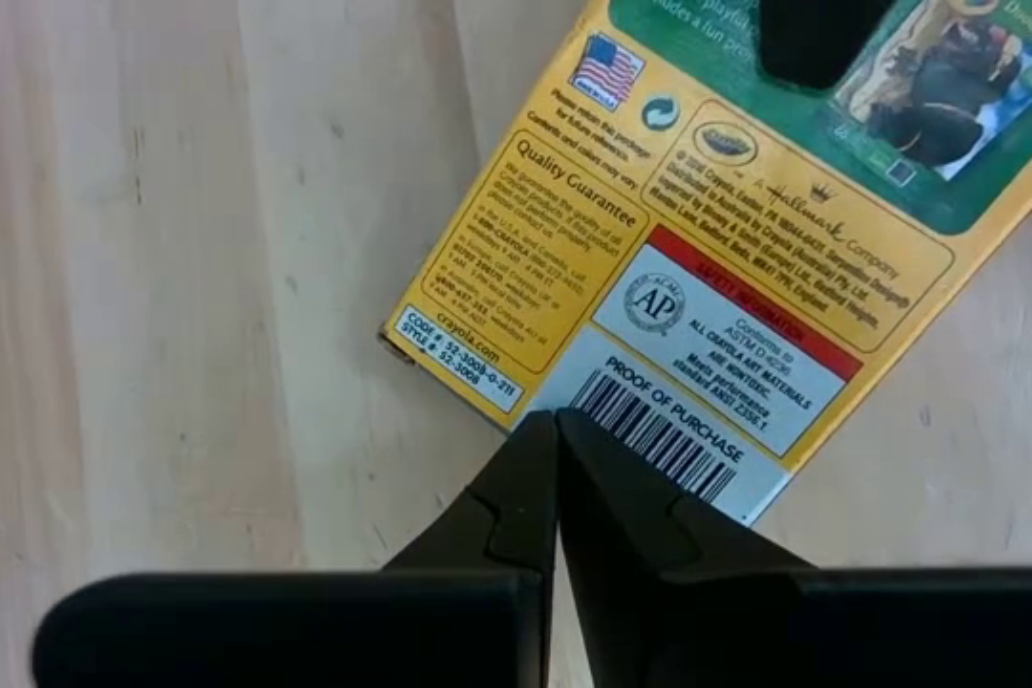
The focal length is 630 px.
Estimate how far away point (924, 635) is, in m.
0.04
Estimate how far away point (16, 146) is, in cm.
11.1
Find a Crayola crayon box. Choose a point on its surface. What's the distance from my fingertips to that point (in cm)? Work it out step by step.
Where the fingertips would meet: at (569, 446), depth ≈ 10.9 cm
Crayola crayon box: at (723, 230), depth ≈ 9.5 cm
Ahead = object depth − fingertip depth = 9.5 − 10.9 = -1.4 cm
Right of the fingertips ≈ 2.2 cm
Down from the fingertips ≈ -3.5 cm
Total distance = √(ahead² + right² + down²) = √((-1.4)² + 2.2² + (-3.5)²) = 4.4 cm
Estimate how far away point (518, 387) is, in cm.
10.3
